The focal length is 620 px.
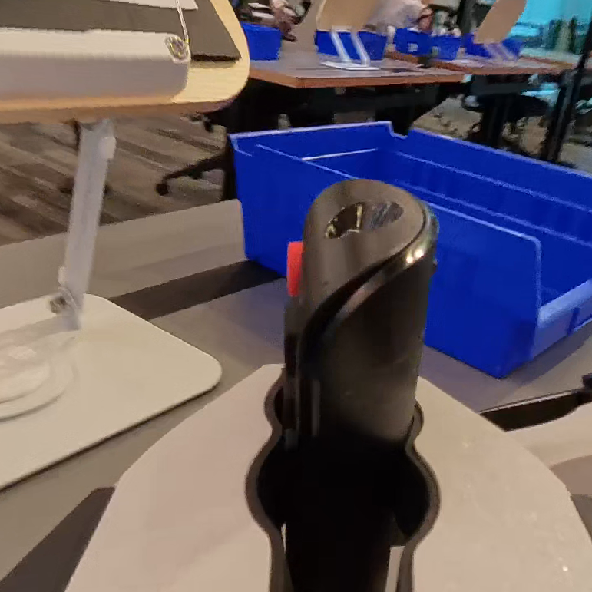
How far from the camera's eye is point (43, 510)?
10.98 inches

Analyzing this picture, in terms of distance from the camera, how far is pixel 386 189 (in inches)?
3.89

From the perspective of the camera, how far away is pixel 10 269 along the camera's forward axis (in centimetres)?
52.1

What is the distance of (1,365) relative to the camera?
0.37 metres

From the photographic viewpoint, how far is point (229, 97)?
14.66 inches

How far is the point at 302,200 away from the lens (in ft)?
1.66

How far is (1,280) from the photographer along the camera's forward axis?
501mm

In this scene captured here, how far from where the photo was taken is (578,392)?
191 mm

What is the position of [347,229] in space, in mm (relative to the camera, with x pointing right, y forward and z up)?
(8, 96, 9)

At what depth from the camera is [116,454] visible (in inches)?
12.54
